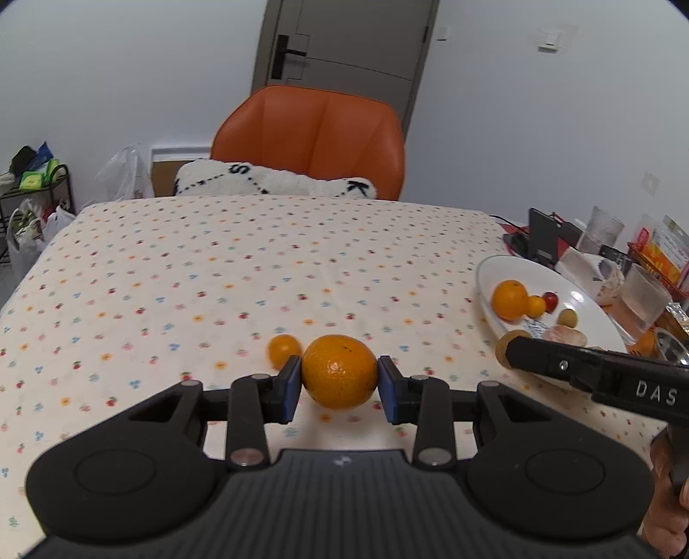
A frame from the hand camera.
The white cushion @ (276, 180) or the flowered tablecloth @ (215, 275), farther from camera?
I'd go with the white cushion.
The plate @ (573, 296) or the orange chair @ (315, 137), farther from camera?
I'd go with the orange chair.
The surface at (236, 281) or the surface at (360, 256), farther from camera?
I'd go with the surface at (360, 256).
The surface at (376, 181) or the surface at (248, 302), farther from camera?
I'd go with the surface at (376, 181).
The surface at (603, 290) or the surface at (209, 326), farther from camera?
I'd go with the surface at (603, 290).
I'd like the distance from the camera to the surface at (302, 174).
71.1 cm.
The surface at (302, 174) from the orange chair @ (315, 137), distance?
Approximately 11.9 cm.
